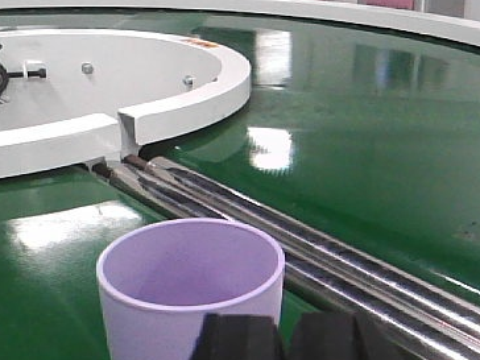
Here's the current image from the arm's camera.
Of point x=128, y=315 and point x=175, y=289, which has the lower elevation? point x=175, y=289
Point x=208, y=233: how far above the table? 9.7cm
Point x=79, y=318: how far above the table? 0.0cm
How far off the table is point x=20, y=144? 3.3cm
